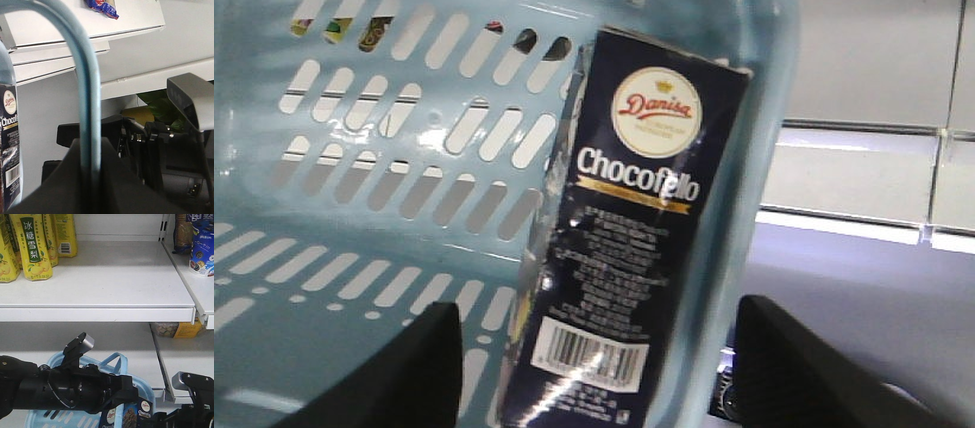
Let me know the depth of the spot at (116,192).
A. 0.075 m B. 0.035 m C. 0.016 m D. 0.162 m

A

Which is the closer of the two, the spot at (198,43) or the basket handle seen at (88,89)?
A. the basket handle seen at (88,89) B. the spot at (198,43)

A

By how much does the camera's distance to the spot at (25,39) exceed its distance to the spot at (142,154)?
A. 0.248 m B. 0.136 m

B

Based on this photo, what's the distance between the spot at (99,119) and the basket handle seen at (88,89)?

0.014 m

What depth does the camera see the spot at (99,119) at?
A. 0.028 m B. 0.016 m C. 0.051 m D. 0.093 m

D

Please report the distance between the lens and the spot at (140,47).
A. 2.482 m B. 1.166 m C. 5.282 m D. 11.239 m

B

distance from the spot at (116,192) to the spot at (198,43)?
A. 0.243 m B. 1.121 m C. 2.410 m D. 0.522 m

B

